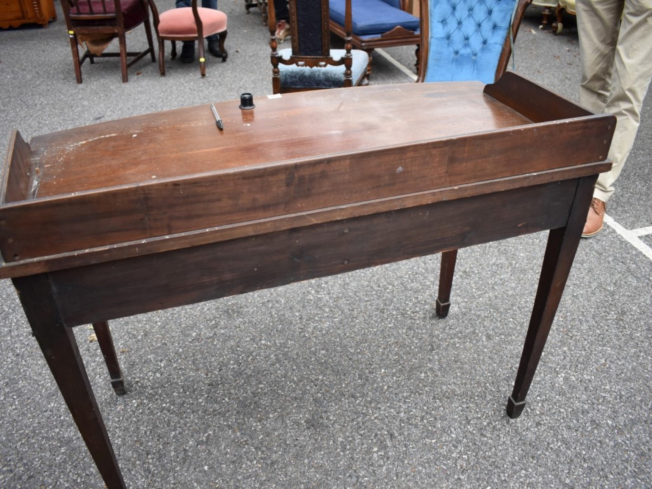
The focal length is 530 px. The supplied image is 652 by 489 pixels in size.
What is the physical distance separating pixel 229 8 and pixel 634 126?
618 centimetres

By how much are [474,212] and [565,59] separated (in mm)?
5110

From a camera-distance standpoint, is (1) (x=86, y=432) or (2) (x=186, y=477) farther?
(2) (x=186, y=477)

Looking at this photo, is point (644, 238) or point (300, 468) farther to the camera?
point (644, 238)

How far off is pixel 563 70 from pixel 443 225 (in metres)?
4.77

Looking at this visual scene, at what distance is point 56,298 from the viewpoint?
1.13 meters

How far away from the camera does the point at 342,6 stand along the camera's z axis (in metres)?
5.19

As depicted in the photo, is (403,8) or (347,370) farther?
(403,8)

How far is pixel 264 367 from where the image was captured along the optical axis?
83.7 inches

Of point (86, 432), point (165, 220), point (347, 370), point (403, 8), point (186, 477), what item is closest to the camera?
point (165, 220)

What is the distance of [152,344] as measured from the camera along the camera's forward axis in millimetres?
2242

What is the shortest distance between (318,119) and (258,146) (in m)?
0.27

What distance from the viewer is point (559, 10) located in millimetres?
6319

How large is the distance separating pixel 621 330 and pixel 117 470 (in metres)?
2.03

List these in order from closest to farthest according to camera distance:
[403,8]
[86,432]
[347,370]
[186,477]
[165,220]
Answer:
[165,220] < [86,432] < [186,477] < [347,370] < [403,8]

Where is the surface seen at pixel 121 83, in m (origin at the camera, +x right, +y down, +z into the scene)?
(-1.90, -1.50, 4.97)

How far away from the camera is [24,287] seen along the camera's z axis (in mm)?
1078

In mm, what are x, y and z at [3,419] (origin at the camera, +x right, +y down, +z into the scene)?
(-1149, 623, 1905)

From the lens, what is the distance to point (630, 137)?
2.82 m

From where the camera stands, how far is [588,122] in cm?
134

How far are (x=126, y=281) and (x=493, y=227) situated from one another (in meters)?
0.93

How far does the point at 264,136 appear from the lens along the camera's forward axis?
1.56 metres

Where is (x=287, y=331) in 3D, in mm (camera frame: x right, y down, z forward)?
(-164, 375, 2297)
